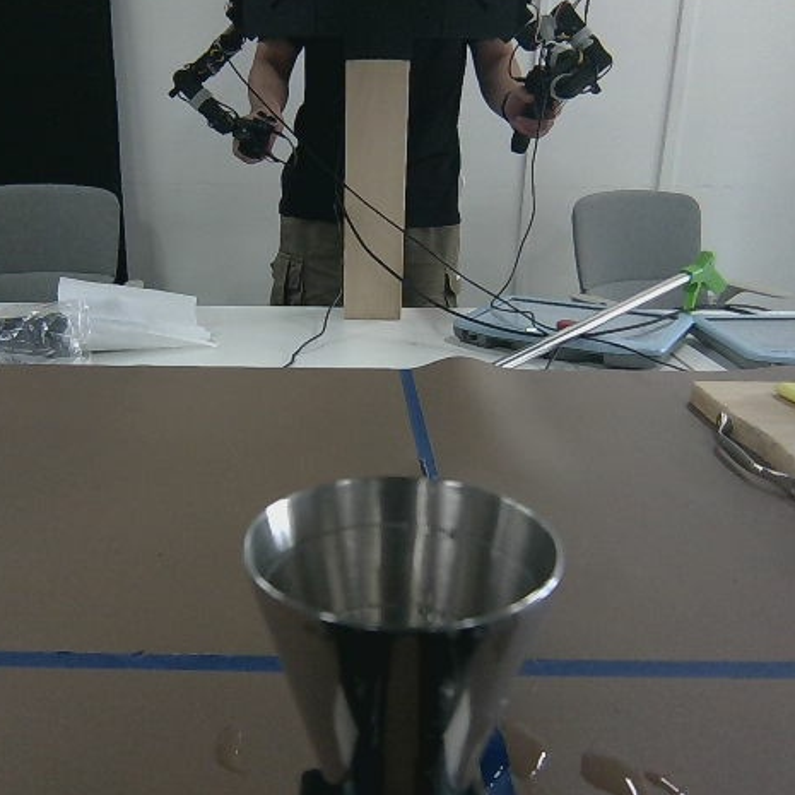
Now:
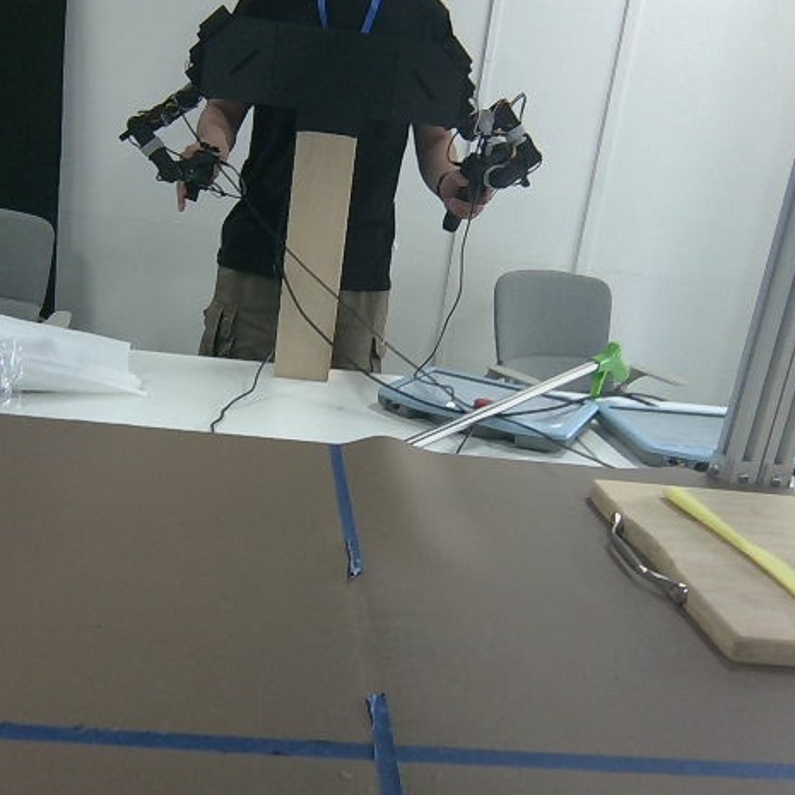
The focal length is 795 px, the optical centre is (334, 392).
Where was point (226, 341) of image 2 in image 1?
[296, 291]
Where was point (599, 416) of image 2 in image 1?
[695, 329]
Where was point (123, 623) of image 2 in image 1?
[186, 551]
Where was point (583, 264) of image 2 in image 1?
[667, 180]
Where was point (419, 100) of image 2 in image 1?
[473, 11]
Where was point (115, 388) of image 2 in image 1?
[184, 342]
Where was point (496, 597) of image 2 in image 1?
[590, 505]
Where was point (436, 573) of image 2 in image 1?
[522, 485]
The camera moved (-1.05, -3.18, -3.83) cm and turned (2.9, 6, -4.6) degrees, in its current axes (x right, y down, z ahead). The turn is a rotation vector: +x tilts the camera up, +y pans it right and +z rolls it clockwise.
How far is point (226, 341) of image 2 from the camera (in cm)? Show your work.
Same point in image 1: (296, 291)
Lens distortion: small
Without the rotation = (296, 291) rotated by (-2.9, -6, 4.6) degrees = (219, 325)
Shift in y = 325 − 341 = -16 px
Pixels from centre = 325 − 392 = -67 px
Depth = (focal length × move down − pixels from centre × move ahead) ÷ shift = (795 × (-3.18) − (-67) × (-3.83)) ÷ (-16) = (-2528.1 − 256.61) ÷ (-16) = -2784.71 ÷ (-16) = 174.0 cm
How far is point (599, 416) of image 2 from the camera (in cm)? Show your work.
Same point in image 1: (695, 329)
Lens distortion: small
Without the rotation = (695, 329) rotated by (-2.9, -6, 4.6) degrees = (600, 396)
Shift in y = 396 − 416 = -20 px
Pixels from centre = 396 − 392 = 4 px
Depth = (focal length × move down − pixels from centre × move ahead) ÷ shift = (795 × (-3.18) − 4 × (-3.83)) ÷ (-20) = (-2528.1 − (-15.32)) ÷ (-20) = -2512.78 ÷ (-20) = 125.6 cm
